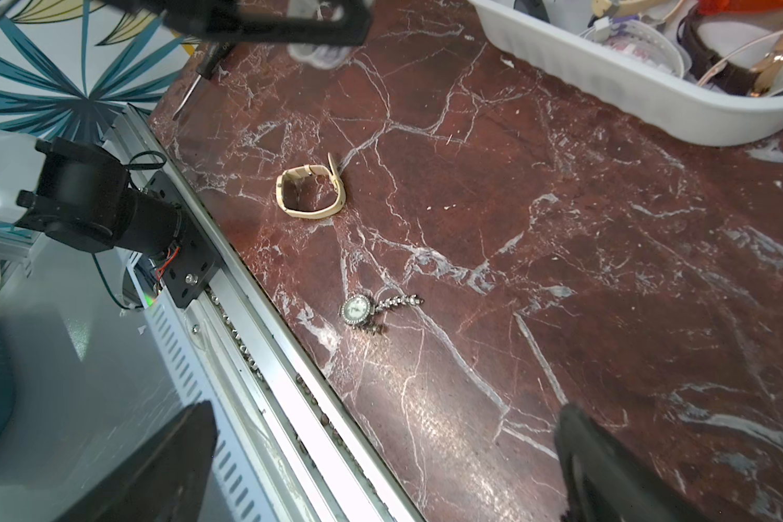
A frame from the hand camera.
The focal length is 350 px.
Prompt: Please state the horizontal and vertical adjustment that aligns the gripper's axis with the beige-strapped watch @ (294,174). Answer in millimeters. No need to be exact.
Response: 88 millimeters left; 35 millimeters down

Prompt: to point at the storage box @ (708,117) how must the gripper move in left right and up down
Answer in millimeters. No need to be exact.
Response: 178 millimeters right; 49 millimeters up

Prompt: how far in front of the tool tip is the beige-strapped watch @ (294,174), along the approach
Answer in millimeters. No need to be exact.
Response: About 282 millimeters

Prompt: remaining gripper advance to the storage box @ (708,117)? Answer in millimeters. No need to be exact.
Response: About 132 millimeters

